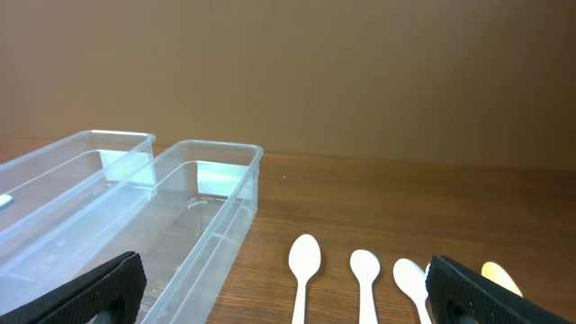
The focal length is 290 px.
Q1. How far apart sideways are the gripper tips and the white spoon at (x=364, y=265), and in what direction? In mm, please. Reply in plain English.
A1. The sideways correction needed to align the end effector with the white spoon at (x=364, y=265) is 92 millimetres to the right.

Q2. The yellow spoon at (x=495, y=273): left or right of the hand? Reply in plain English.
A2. To bring the tool in line with the yellow spoon at (x=495, y=273), nudge it right.

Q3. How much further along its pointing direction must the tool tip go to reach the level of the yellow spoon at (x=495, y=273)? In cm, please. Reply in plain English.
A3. Moving straight along its axis, the tool tip reaches the level of the yellow spoon at (x=495, y=273) after 17.0 centimetres.

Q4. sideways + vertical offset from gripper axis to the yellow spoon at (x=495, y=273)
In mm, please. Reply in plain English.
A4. The sideways and vertical offset from the gripper's axis to the yellow spoon at (x=495, y=273) is 232 millimetres to the right and 175 millimetres down.

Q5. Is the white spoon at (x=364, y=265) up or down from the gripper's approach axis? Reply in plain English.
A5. In the end effector's frame, the vertical direction toward the white spoon at (x=364, y=265) is down.

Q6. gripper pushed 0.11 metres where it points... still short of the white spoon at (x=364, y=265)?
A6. yes

